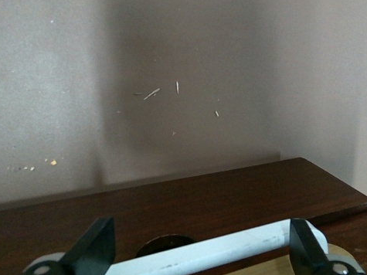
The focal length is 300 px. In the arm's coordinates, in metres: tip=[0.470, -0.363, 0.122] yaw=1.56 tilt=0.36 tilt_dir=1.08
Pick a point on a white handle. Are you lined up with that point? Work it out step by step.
White handle: at (202, 261)
Going straight down, the gripper lands at: (166, 148)
Offset right in the image ≈ -0.003 m
Offset up in the image ≈ -0.016 m
Image right, in the arm's axes = (cos(yaw), sin(yaw)) = (cos(1.56), sin(1.56)) = (0.011, 1.000)
Image up, in the arm's axes = (-sin(yaw), cos(yaw)) = (-1.000, 0.011)
Move = offset right × image right + offset up × image up = -0.003 × (0.011, 1.000) + (-0.016) × (-1.000, 0.011) = (0.016, -0.003) m
New position = tip + move = (0.470, -0.363) + (0.016, -0.003) = (0.486, -0.366) m
Length of the move = √(0.016² + (-0.003)²) = 0.016 m
Lined up (within 0.02 m)? 0.016 < 0.02, so yes
